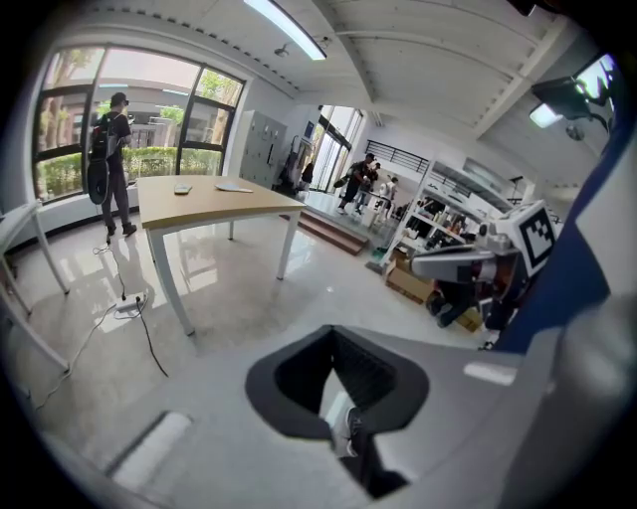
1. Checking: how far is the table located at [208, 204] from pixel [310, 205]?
approximately 308.7 centimetres
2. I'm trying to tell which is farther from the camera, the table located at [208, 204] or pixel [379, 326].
pixel [379, 326]
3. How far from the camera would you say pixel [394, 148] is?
approximately 654.0 centimetres
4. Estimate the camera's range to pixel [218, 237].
approximately 159.9 centimetres
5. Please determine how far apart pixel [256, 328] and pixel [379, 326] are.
approximately 103.3 centimetres
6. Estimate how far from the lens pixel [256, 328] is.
approximately 88.3 centimetres
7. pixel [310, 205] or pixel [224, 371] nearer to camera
pixel [224, 371]
